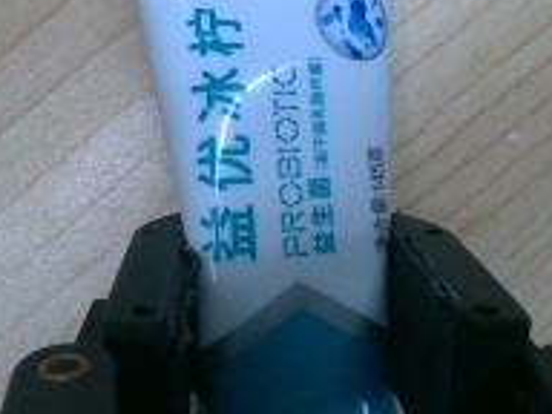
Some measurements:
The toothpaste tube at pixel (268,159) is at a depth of 81 millimetres.
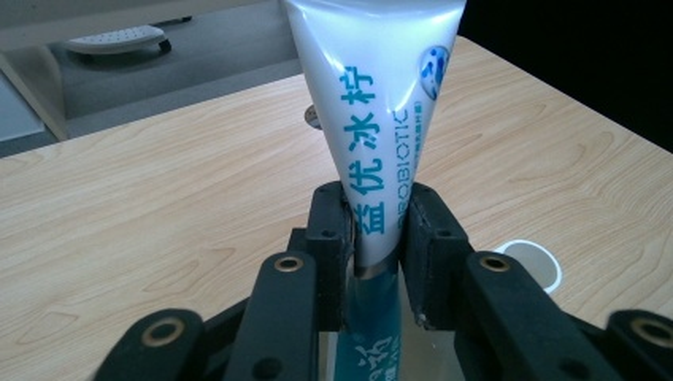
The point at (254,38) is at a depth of 1715 millimetres.
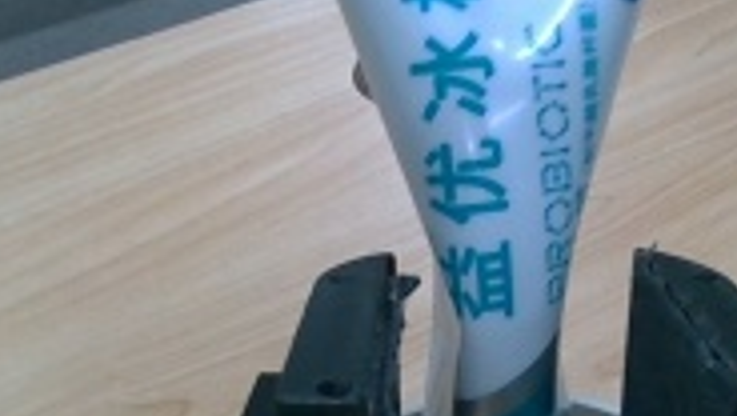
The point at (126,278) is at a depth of 286 millimetres.
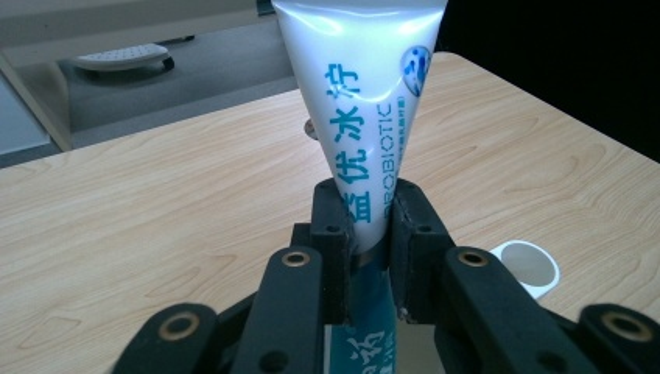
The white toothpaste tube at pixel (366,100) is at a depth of 78 millimetres.
